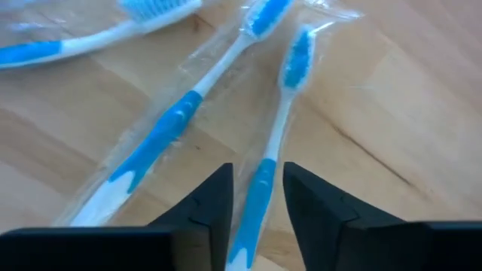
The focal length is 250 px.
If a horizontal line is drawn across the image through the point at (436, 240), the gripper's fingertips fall above it.
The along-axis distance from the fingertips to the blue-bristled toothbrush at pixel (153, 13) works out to 3.4 centimeters.
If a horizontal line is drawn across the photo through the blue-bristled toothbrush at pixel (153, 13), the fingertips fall below it.
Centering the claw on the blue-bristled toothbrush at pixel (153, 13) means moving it 5.2 centimeters to the left and 6.8 centimeters up.
